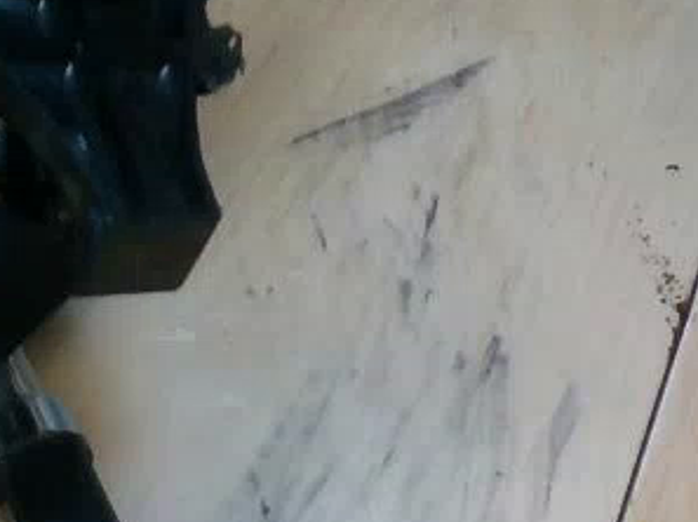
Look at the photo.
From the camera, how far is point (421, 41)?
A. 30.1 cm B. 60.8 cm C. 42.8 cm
C
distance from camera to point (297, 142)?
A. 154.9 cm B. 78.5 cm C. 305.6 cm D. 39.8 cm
D
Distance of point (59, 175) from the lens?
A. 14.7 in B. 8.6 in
B
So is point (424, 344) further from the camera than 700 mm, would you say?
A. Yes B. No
B
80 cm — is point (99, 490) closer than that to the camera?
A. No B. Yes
B
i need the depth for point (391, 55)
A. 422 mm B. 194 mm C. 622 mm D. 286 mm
A
